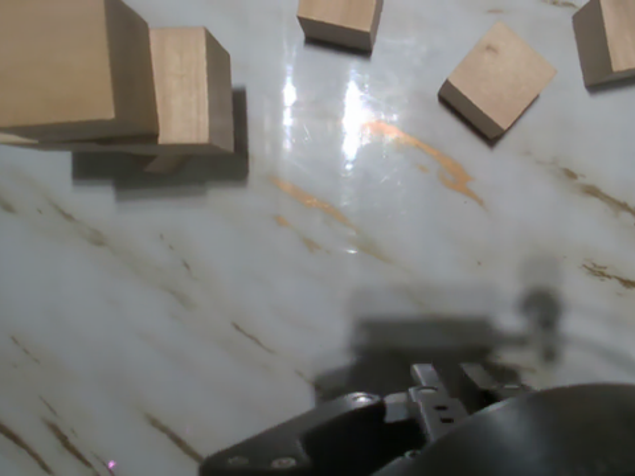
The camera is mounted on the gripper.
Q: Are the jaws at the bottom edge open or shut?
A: Slightly open
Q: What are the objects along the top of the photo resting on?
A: They are resting on a pale, shiny surface with brown and orange marble-like veins.
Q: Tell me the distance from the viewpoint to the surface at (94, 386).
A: 44.5 centimetres.
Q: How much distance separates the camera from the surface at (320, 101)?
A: 42.6 centimetres.
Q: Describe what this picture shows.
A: Several plain wooden blocks sit on a glossy marble-patterned surface, with a dark robot gripper reaching in at the bottom.
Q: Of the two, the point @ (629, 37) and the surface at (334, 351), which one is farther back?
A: The surface at (334, 351).
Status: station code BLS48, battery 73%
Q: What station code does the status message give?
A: The station code is BLS48.
